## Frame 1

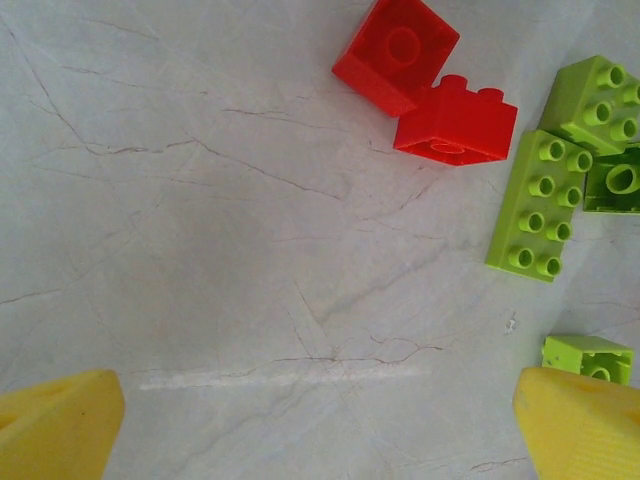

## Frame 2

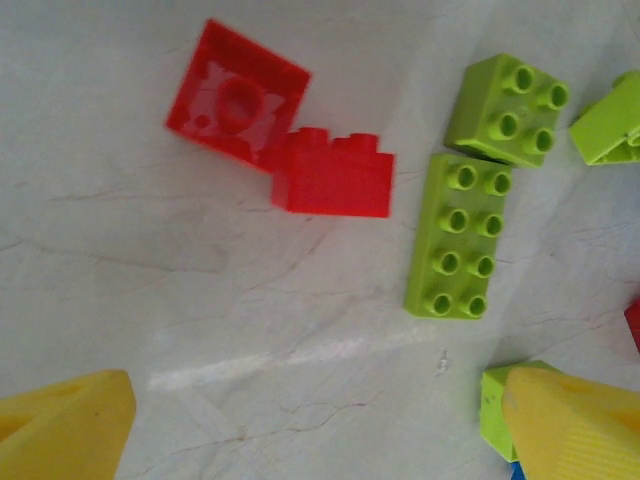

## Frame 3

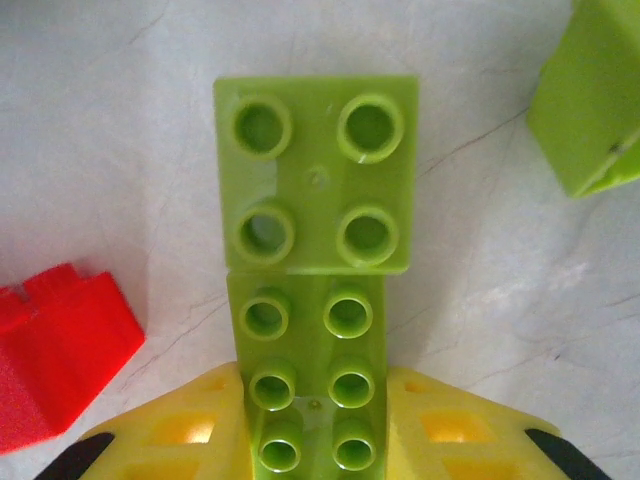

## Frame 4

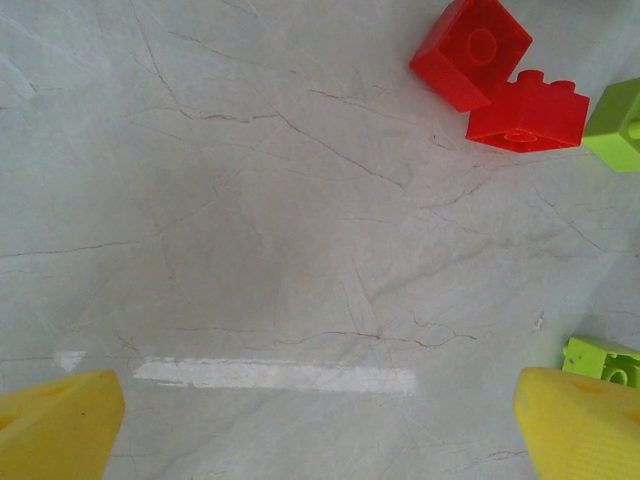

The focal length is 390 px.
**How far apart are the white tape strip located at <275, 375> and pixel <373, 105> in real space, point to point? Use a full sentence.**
A straight line from the white tape strip located at <275, 375> to pixel <373, 105> would be 4.7 inches long.

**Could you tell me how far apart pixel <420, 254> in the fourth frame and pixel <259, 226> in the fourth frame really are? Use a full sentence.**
The direct distance between pixel <420, 254> in the fourth frame and pixel <259, 226> in the fourth frame works out to 2.9 inches.

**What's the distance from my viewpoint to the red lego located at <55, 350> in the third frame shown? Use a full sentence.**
The red lego located at <55, 350> in the third frame shown lies at roughly 2.8 inches from the camera.

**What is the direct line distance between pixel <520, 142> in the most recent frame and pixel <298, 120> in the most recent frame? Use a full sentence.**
From pixel <520, 142> in the most recent frame to pixel <298, 120> in the most recent frame it is 4.0 inches.

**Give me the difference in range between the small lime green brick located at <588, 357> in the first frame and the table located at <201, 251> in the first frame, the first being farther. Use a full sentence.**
The front-to-back separation from the table located at <201, 251> in the first frame back to the small lime green brick located at <588, 357> in the first frame is 1.2 inches.

